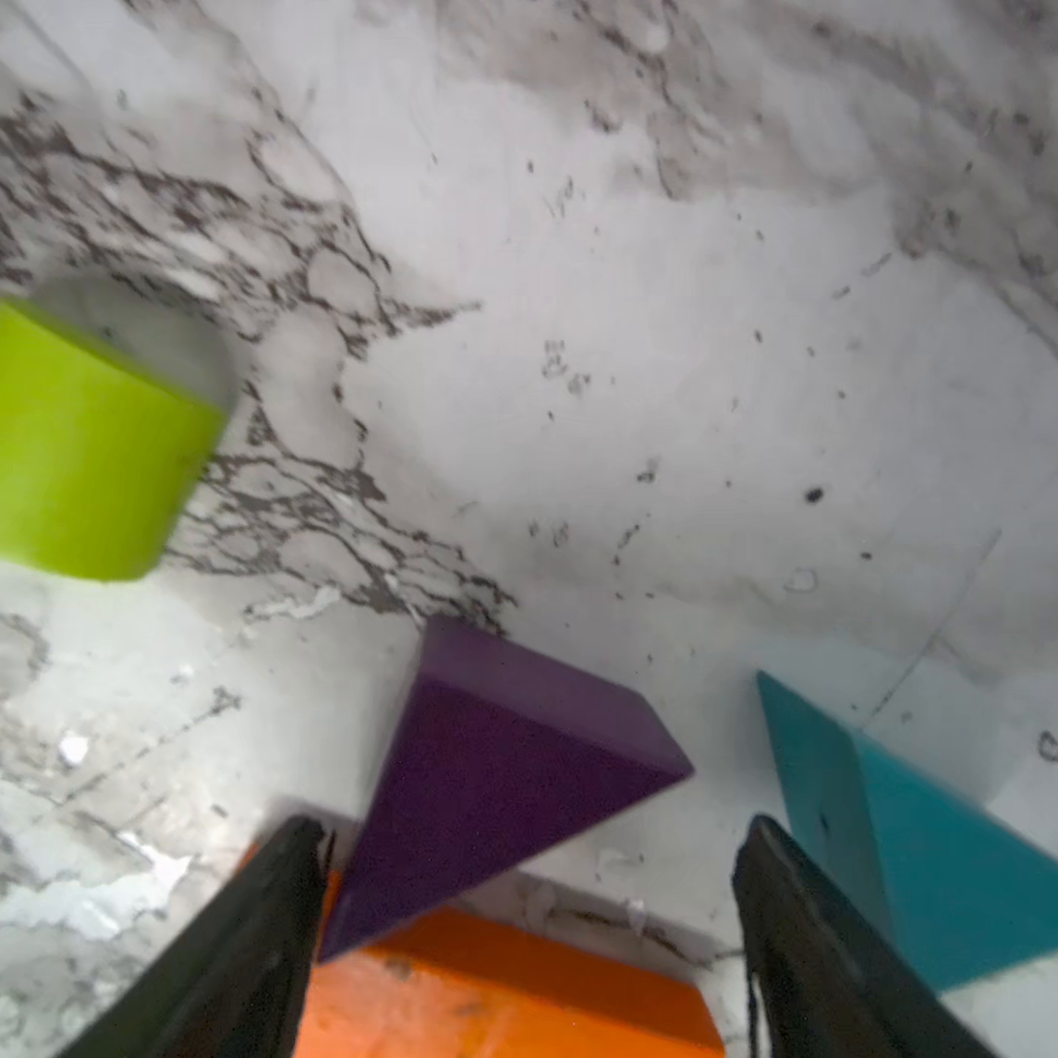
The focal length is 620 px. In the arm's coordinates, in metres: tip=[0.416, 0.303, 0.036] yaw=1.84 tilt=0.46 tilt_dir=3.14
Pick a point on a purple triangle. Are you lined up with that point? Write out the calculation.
Purple triangle: pixel (493, 768)
Spot straight below the gripper: (529, 807)
Error right in the picture ≈ -0.008 m
Error up in the picture ≈ 0.018 m
Picture right, in the arm's axes = (cos(yaw), sin(yaw)) = (cos(1.84), sin(1.84)) = (-0.266, 0.964)
Picture up, in the arm's axes = (-sin(yaw), cos(yaw)) = (-0.964, -0.266)
Move = error right × picture right + error up × picture up = -0.008 × (-0.266, 0.964) + 0.018 × (-0.964, -0.266) = (-0.015, -0.013) m
Goal = tip + move = (0.416, 0.303) + (-0.015, -0.013) = (0.401, 0.290) m
Length of the move = √((-0.015)² + (-0.013)²) = 0.01985 m
Lined up (within 0.02 m)? 0.01985 < 0.02, so yes
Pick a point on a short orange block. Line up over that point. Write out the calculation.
Short orange block: pixel (515, 999)
Spot straight below the gripper: (529, 807)
Error right in the picture ≈ -0.003 m
Error up in the picture ≈ -0.025 m
Picture right, in the arm's axes = (cos(yaw), sin(yaw)) = (cos(1.84), sin(1.84)) = (-0.266, 0.964)
Picture up, in the arm's axes = (-sin(yaw), cos(yaw)) = (-0.964, -0.266)
Move = error right × picture right + error up × picture up = -0.003 × (-0.266, 0.964) + (-0.025) × (-0.964, -0.266) = (0.025, 0.004) m
Goal = tip + move = (0.416, 0.303) + (0.025, 0.004) = (0.441, 0.307) m
Length of the move = √(0.025² + 0.004²) = 0.025 m
Lined up before moving (within 0.02 m)? 0.025 ≥ 0.02, so no
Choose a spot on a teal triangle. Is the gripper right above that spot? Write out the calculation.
Teal triangle: pixel (918, 853)
Spot straight below the gripper: (529, 807)
Error right in the picture ≈ 0.054 m
Error up in the picture ≈ 0.006 m (measured in the arm's xy plane; from this camera angle, the point appears below the landing spot)
Picture right, in the arm's axes = (cos(yaw), sin(yaw)) = (cos(1.84), sin(1.84)) = (-0.266, 0.964)
Picture up, in the arm's axes = (-sin(yaw), cos(yaw)) = (-0.964, -0.266)
Move = error right × picture right + error up × picture up = 0.054 × (-0.266, 0.964) + 0.006 × (-0.964, -0.266) = (-0.020, 0.050) m
Goal = tip + move = (0.416, 0.303) + (-0.020, 0.050) = (0.396, 0.353) m
Length of the move = √((-0.020)² + 0.050²) = 0.054 m
Lined up (within 0.02 m)? 0.054 ≥ 0.02, so no
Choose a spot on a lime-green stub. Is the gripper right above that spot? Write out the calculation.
Lime-green stub: pixel (64, 441)
Spot straight below the gripper: (529, 807)
Error right in the picture ≈ -0.067 m
Error up in the picture ≈ 0.060 m
Picture right, in the arm's axes = (cos(yaw), sin(yaw)) = (cos(1.84), sin(1.84)) = (-0.266, 0.964)
Picture up, in the arm's axes = (-sin(yaw), cos(yaw)) = (-0.964, -0.266)
Move = error right × picture right + error up × picture up = -0.067 × (-0.266, 0.964) + 0.060 × (-0.964, -0.266) = (-0.040, -0.081) m
Goal = tip + move = (0.416, 0.303) + (-0.040, -0.081) = (0.376, 0.222) m
Length of the move = √((-0.040)² + (-0.081)²) = 0.090 m
Lined up (within 0.02 m)? 0.090 ≥ 0.02, so no
